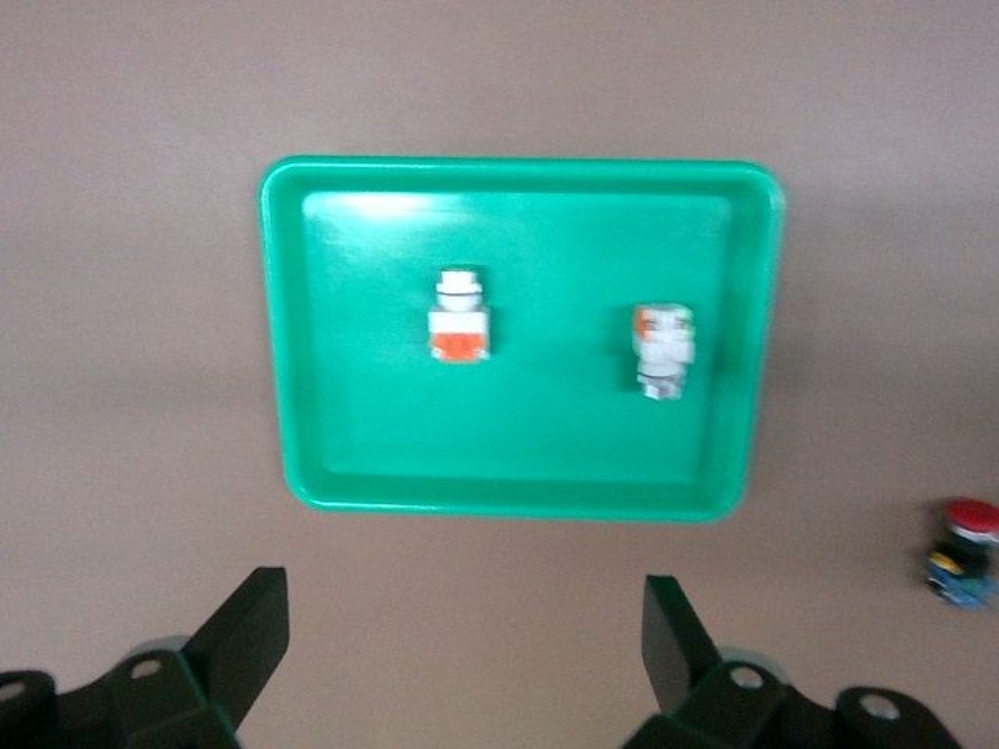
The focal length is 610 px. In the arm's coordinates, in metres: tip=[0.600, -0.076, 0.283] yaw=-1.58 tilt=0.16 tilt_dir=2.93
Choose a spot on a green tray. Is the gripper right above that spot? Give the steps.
Green tray: at (531, 439)
Going straight down, the gripper lands at: (502, 372)
Offset right in the image ≈ 0.020 m
Offset up in the image ≈ -0.053 m
Image right, in the arm's axes = (cos(yaw), sin(yaw)) = (cos(-1.58), sin(-1.58)) = (-0.009, -1.000)
Image up, in the arm's axes = (-sin(yaw), cos(yaw)) = (1.000, -0.009)
Move = offset right × image right + offset up × image up = 0.020 × (-0.009, -1.000) + (-0.053) × (1.000, -0.009) = (-0.053, -0.020) m
New position = tip + move = (0.600, -0.076) + (-0.053, -0.020) = (0.547, -0.096) m
Distance to move = √((-0.053)² + (-0.020)²) = 0.057 m
Lined up (within 0.02 m)? 0.057 ≥ 0.02, so no
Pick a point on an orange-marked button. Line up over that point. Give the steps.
Orange-marked button: at (459, 317)
Going straight down, the gripper lands at: (502, 372)
Offset right in the image ≈ -0.026 m
Offset up in the image ≈ 0.046 m
Image right, in the arm's axes = (cos(yaw), sin(yaw)) = (cos(-1.58), sin(-1.58)) = (-0.009, -1.000)
Image up, in the arm's axes = (-sin(yaw), cos(yaw)) = (1.000, -0.009)
Move = offset right × image right + offset up × image up = -0.026 × (-0.009, -1.000) + 0.046 × (1.000, -0.009) = (0.046, 0.026) m
New position = tip + move = (0.600, -0.076) + (0.046, 0.026) = (0.646, -0.050) m
Distance to move = √(0.046² + 0.026²) = 0.053 m
Already lined up (within 0.02 m)? 0.053 ≥ 0.02, so no
